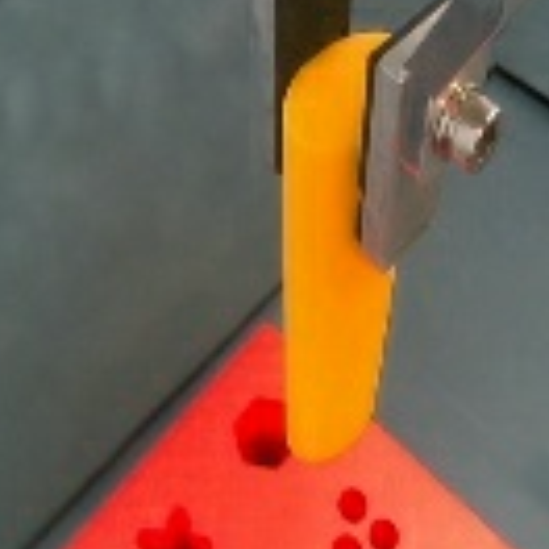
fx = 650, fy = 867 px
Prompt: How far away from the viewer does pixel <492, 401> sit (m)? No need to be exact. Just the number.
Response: 0.43

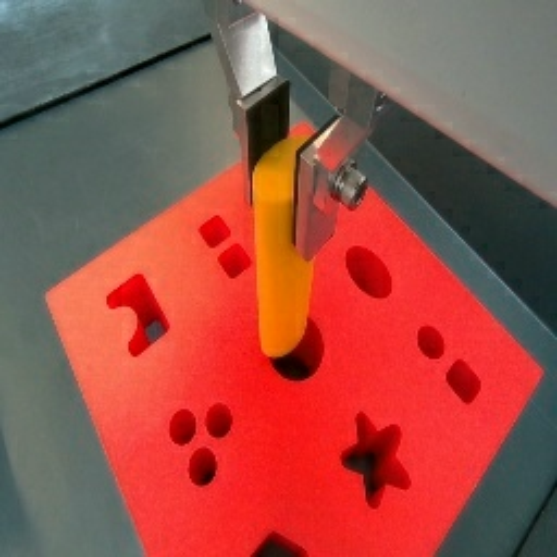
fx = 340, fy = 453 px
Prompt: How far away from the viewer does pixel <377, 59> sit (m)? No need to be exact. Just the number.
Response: 0.07

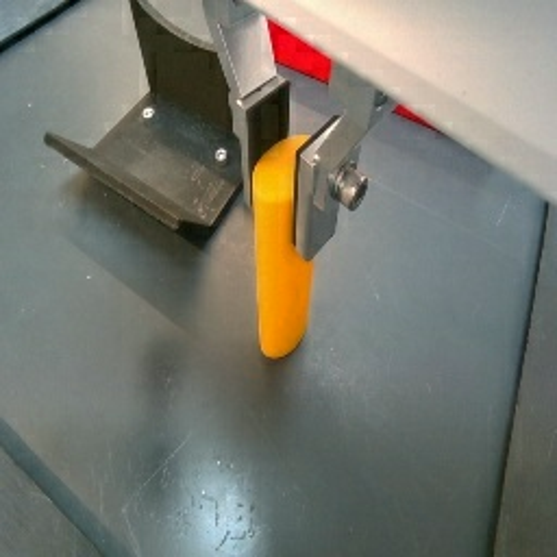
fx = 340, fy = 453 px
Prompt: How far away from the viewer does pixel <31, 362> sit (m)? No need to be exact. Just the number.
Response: 0.21

